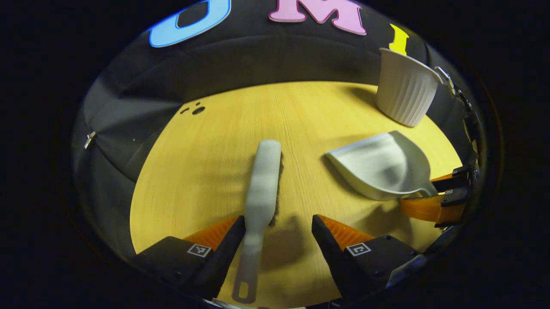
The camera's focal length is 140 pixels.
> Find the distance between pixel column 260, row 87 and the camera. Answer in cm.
Roughly 50.2 cm
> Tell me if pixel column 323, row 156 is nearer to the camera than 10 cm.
No
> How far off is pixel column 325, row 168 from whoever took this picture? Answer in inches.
Roughly 9.1 in
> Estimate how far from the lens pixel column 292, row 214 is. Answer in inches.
Roughly 7.4 in
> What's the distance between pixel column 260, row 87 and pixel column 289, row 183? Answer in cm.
Roughly 47.8 cm
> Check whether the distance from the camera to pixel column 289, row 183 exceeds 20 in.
No
